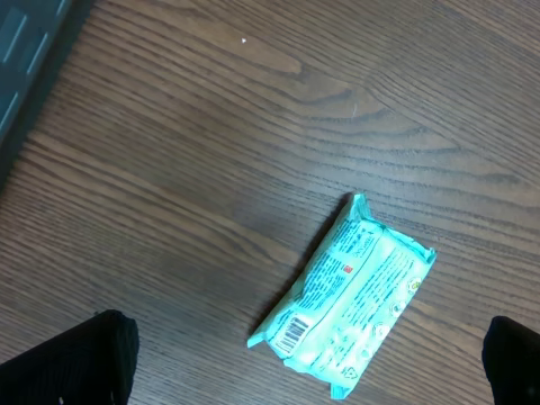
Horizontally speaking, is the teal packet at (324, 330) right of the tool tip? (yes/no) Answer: Yes
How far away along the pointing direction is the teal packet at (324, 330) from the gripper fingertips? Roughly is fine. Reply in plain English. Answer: The axial distance from the jaws to the teal packet at (324, 330) is 11cm.
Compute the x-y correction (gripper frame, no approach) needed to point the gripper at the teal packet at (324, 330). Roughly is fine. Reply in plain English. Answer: In the gripper's own frame, pointing the fingers straight at the teal packet at (324, 330) calls for a shift of 1cm right and 11cm down.
